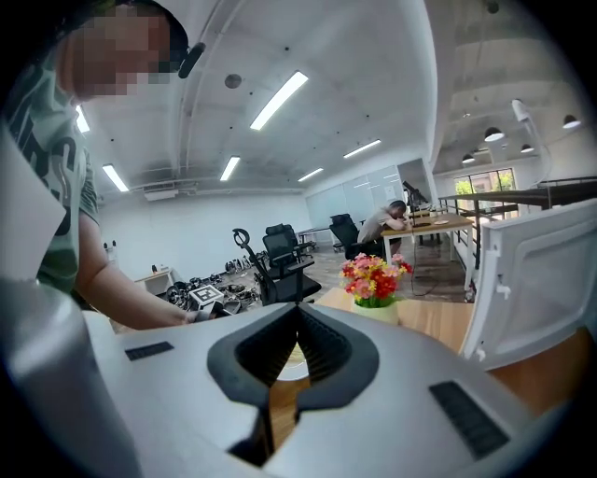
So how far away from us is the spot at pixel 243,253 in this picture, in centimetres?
514.4 centimetres.
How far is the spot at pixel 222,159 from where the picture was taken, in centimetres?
377.7 centimetres.
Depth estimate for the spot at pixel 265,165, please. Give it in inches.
199.4 inches.
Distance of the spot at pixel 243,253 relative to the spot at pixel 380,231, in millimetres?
4725 millimetres.
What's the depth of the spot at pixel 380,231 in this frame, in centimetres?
165.1 centimetres.
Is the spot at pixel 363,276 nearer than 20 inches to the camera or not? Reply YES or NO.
YES.
